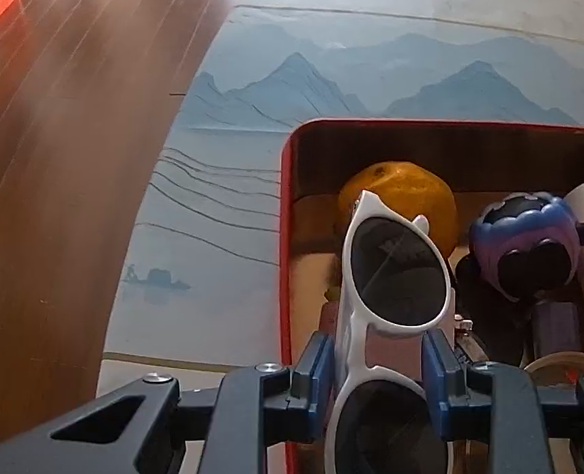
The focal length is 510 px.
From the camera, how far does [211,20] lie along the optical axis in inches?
67.79

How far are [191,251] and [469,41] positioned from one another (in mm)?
267

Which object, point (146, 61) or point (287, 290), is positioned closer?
point (287, 290)

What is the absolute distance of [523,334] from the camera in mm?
211

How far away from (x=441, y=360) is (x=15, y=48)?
205.6cm

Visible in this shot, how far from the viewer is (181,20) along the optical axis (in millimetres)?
1726

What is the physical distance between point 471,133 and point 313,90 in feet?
0.442

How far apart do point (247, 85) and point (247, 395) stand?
0.890 feet

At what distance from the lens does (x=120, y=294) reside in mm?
247

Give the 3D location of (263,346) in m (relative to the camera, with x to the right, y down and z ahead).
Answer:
(-0.014, 0.050, 0.231)

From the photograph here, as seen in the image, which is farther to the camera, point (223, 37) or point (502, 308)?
point (223, 37)

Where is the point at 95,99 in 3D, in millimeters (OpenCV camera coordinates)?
(-626, -415, 1479)

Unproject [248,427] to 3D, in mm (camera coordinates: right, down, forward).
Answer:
(-8, 32, 83)

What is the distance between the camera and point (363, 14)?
0.381 meters

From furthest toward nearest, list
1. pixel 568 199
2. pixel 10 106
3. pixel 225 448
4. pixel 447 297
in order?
pixel 10 106 → pixel 568 199 → pixel 447 297 → pixel 225 448

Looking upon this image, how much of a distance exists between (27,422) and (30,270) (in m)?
0.375

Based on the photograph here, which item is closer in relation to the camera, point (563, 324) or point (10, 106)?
point (563, 324)

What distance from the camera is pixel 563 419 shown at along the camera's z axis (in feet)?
0.279

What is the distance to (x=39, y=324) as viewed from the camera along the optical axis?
41.73 inches

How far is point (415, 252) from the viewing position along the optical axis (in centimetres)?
17.4

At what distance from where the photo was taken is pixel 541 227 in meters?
0.194

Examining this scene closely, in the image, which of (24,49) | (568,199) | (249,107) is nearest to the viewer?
(568,199)

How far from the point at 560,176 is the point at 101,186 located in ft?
4.027
